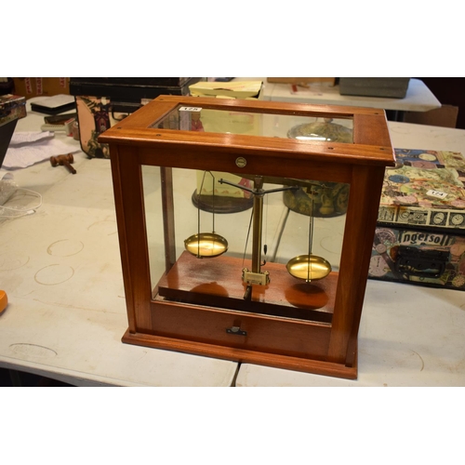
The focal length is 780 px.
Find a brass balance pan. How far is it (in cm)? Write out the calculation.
Position in the image: (309, 267)
Endpoints: (285, 266), (330, 268)
Size in the image = sqrt((330 - 285)**2 + (268 - 266)**2) = 45 px
Real size ~ 7.8 cm
Depth = focal length * real size / size in the image = 780 * 7.8 / 45 = 135.2 cm
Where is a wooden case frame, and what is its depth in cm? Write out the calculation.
Position in the image: (280, 163)
Endpoints: (143, 107), (355, 378)
Size in the image = sqrt((355 - 143)**2 + (378 - 107)**2) = 344 px
Real size ~ 54.8 cm
Depth = focal length * real size / size in the image = 780 * 54.8 / 344 = 124.3 cm
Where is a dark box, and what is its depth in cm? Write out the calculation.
Position in the image: (116, 102)
Endpoints: (78, 120), (199, 77)
Size in the image = sqrt((199 - 78)**2 + (120 - 77)**2) = 128 px
Real size ~ 31.6 cm
Depth = focal length * real size / size in the image = 780 * 31.6 / 128 = 192.6 cm
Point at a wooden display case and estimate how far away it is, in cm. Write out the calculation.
Position in the image: (230, 272)
Endpoints: (185, 99), (313, 372)
Size in the image = sqrt((313 - 185)**2 + (372 - 99)**2) = 302 px
Real size ~ 50.2 cm
Depth = focal length * real size / size in the image = 780 * 50.2 / 302 = 129.7 cm
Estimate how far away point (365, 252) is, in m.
1.19
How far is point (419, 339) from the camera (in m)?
1.36
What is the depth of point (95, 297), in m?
1.45
